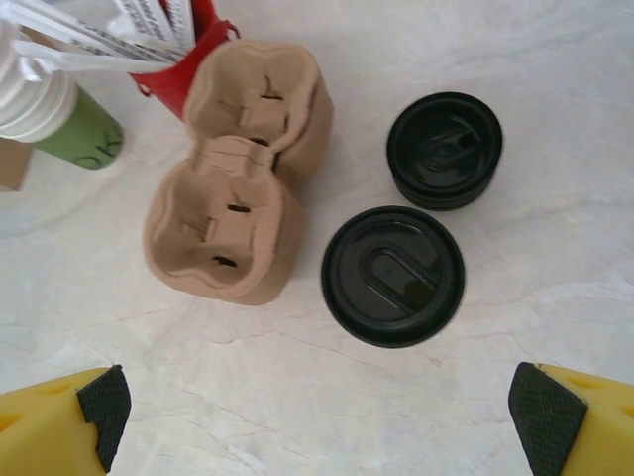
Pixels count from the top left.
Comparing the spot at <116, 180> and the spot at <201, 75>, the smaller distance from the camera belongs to the spot at <201, 75>.
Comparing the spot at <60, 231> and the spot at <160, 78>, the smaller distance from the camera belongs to the spot at <160, 78>.
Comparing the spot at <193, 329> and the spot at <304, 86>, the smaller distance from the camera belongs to the spot at <304, 86>.
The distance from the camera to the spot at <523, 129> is 35.6 cm.
